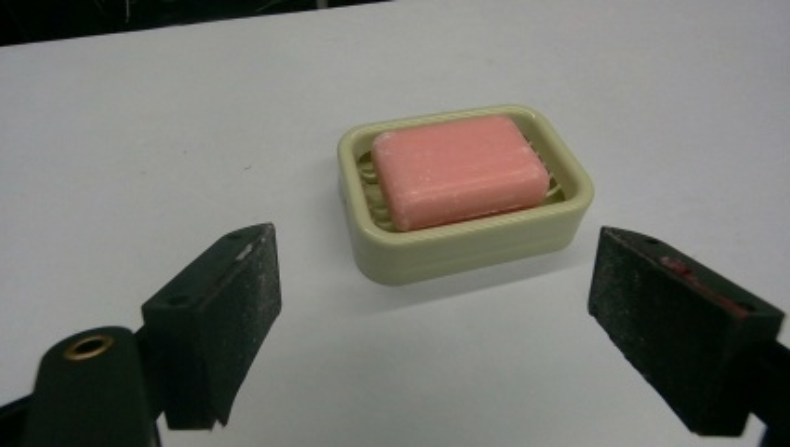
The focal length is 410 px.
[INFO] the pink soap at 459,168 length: 7.6 cm
